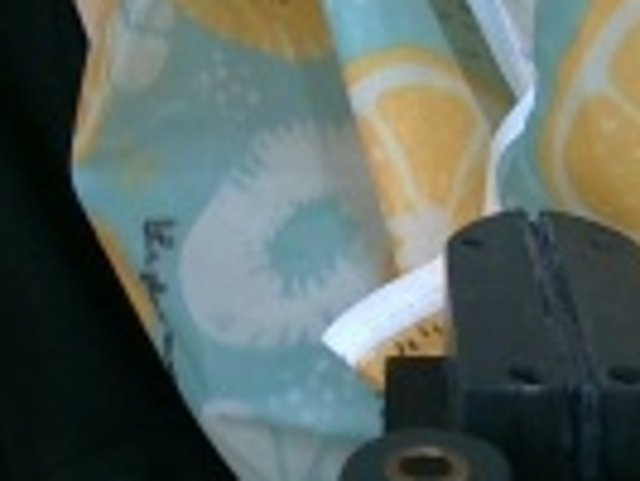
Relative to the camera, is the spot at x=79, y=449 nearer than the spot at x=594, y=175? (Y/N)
N.

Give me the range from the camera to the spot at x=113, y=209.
Estimated at 188 millimetres.

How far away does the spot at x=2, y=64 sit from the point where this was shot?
That's 342 millimetres.

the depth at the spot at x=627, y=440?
76 millimetres, roughly.

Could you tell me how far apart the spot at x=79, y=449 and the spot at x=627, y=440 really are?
Around 213 millimetres.

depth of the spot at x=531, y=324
Approximately 87 millimetres.

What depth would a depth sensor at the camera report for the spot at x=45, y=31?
It's about 340 millimetres away.

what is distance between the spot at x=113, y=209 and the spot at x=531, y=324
The distance is about 115 millimetres.

